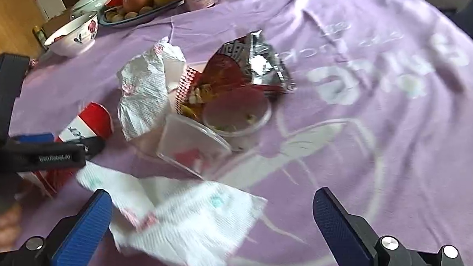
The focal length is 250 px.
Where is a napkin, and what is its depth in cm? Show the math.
Position in the image: (152, 74)
Endpoints: (127, 140), (162, 39)
Apparent span = √((162 - 127)² + (140 - 39)²) = 107 px
Real span ≈ 11.0 cm
Distance = focal length · real span / apparent span = 250 · 11.0 / 107 = 25.7 cm
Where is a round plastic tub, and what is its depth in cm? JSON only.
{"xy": [238, 114], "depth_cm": 19.6}
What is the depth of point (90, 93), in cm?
34.7
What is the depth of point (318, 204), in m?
0.10
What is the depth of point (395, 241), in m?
0.06
